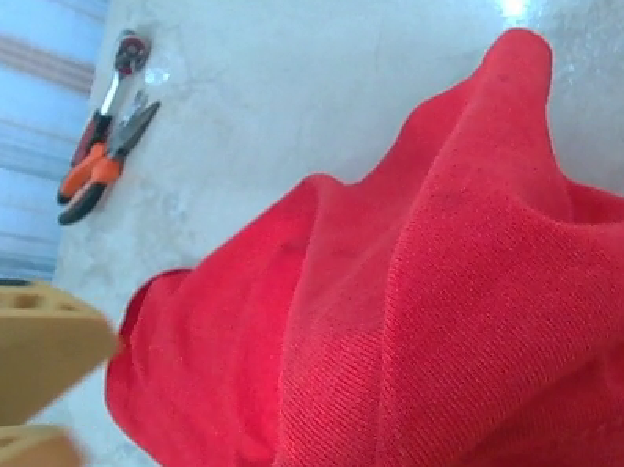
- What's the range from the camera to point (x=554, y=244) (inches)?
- around 3.3 inches
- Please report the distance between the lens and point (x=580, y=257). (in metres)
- around 0.084 metres
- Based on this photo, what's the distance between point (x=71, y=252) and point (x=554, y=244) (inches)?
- around 25.7 inches
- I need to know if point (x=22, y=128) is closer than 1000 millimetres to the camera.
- yes
